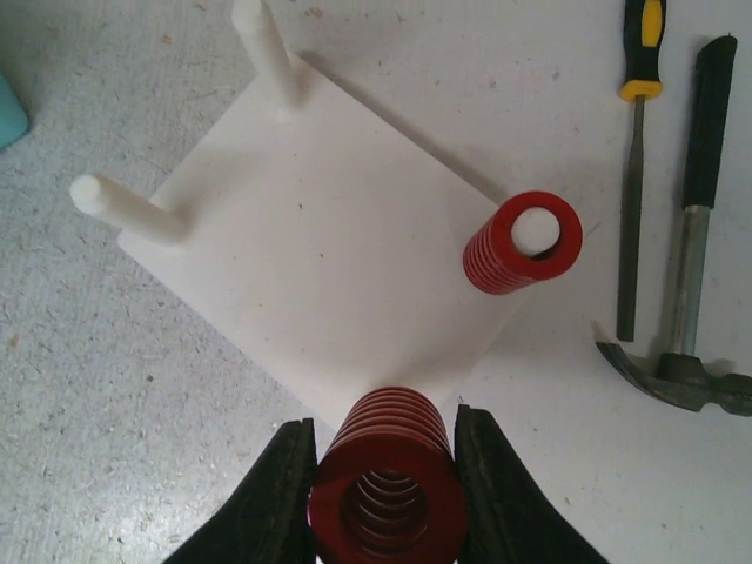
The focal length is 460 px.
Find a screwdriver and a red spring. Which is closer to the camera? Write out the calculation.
Screwdriver: pixel (649, 87), depth ≈ 21.2 cm
Red spring: pixel (384, 504), depth ≈ 9.3 cm
Compare the depths: 9.3 < 21.2
Closer: red spring
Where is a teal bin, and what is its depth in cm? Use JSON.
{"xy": [19, 122], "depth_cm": 21.8}
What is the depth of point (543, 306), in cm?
21.0
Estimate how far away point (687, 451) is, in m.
0.200
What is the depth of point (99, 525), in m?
0.202
